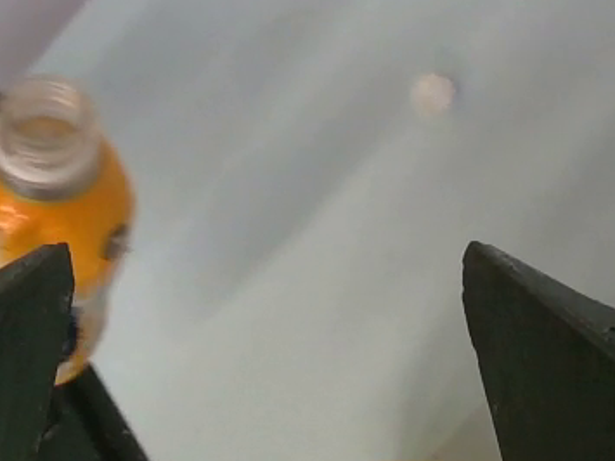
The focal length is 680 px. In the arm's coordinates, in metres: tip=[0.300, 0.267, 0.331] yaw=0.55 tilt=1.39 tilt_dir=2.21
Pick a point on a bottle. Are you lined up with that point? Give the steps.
Bottle: at (33, 179)
Going straight down, the gripper lands at: (521, 427)
Offset right in the image ≈ -0.074 m
Offset up in the image ≈ 0.036 m
Image right, in the arm's axes = (cos(yaw), sin(yaw)) = (cos(0.55), sin(0.55)) = (0.853, 0.523)
Image up, in the arm's axes = (-sin(yaw), cos(yaw)) = (-0.523, 0.853)
Move = offset right * image right + offset up * image up = -0.074 * (0.853, 0.523) + 0.036 * (-0.523, 0.853) = (-0.082, -0.008) m
New position = tip + move = (0.300, 0.267) + (-0.082, -0.008) = (0.218, 0.259) m
Distance to move = sqrt((-0.082)^2 + (-0.008)^2) = 0.082 m
Lined up (within 0.02 m)? 0.082 >= 0.02, so no
